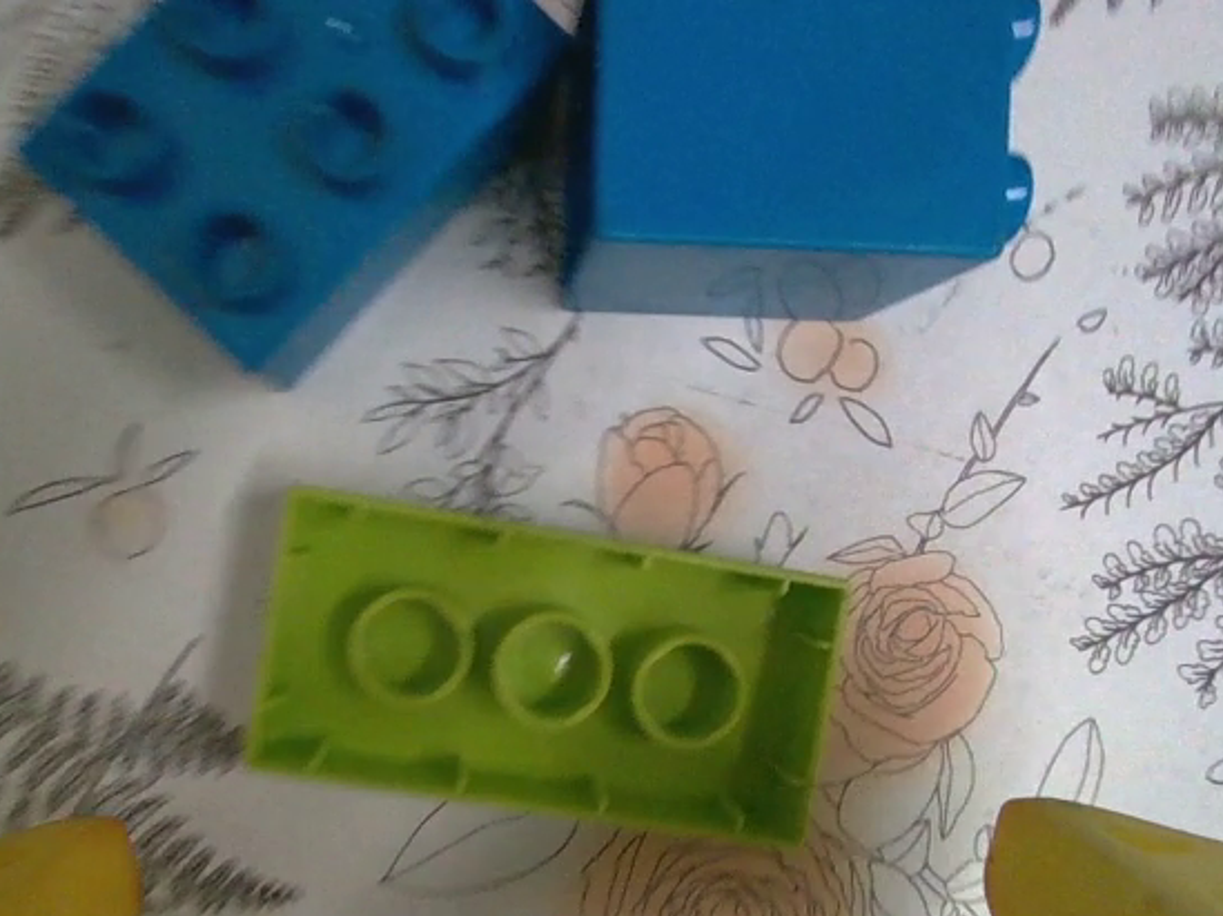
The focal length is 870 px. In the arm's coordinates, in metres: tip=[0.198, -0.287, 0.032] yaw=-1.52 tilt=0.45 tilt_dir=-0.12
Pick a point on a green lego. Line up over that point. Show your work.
Green lego: at (455, 656)
Going straight down, the gripper lands at: (555, 830)
Gap right in the picture ≈ -0.011 m
Gap up in the picture ≈ 0.021 m
Picture right, in the arm's axes = (cos(yaw), sin(yaw)) = (cos(-1.52), sin(-1.52)) = (0.051, -0.999)
Picture up, in the arm's axes = (-sin(yaw), cos(yaw)) = (0.999, 0.051)
Move = gap right * picture right + gap up * picture up = -0.011 * (0.051, -0.999) + 0.021 * (0.999, 0.051) = (0.020, 0.012) m
Goal = tip + move = (0.198, -0.287) + (0.020, 0.012) = (0.218, -0.275) m
Distance to move = sqrt(0.020^2 + 0.012^2) = 0.023 m
Lined up already (within 0.02 m)? 0.023 >= 0.02, so no
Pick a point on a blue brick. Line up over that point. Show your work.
Blue brick: at (266, 150)
Going straight down, the gripper lands at: (555, 830)
Gap right in the picture ≈ -0.028 m
Gap up in the picture ≈ 0.073 m
Picture right, in the arm's axes = (cos(yaw), sin(yaw)) = (cos(-1.52), sin(-1.52)) = (0.051, -0.999)
Picture up, in the arm's axes = (-sin(yaw), cos(yaw)) = (0.999, 0.051)
Move = gap right * picture right + gap up * picture up = -0.028 * (0.051, -0.999) + 0.073 * (0.999, 0.051) = (0.071, 0.032) m
Goal = tip + move = (0.198, -0.287) + (0.071, 0.032) = (0.269, -0.255) m
Distance to move = sqrt(0.071^2 + 0.032^2) = 0.078 m
Lined up already (within 0.02 m)? 0.078 >= 0.02, so no
